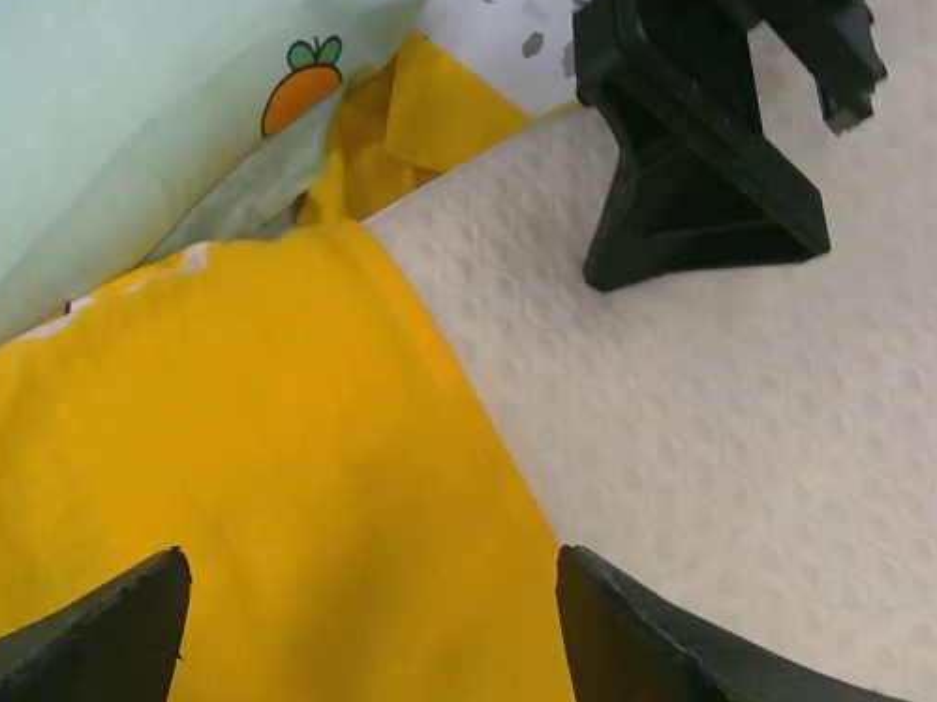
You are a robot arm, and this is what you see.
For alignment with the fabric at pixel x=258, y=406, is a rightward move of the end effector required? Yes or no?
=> No
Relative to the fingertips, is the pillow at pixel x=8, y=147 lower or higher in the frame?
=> Higher
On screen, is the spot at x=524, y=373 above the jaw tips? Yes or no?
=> Yes
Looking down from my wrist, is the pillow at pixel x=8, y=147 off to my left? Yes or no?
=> Yes
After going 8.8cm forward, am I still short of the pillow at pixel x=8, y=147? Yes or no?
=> Yes
